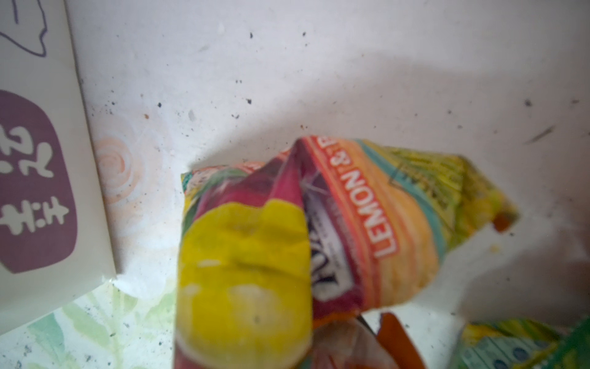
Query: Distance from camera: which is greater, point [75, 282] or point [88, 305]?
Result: point [88, 305]
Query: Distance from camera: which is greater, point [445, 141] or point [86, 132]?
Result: point [86, 132]
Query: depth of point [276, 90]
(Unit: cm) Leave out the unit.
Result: 10.3
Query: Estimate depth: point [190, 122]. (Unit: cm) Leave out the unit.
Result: 11.2
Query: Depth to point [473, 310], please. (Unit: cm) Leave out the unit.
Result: 10.3
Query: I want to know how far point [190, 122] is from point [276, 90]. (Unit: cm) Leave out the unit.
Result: 4.9
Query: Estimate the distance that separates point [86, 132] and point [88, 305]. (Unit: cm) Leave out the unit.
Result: 10.9
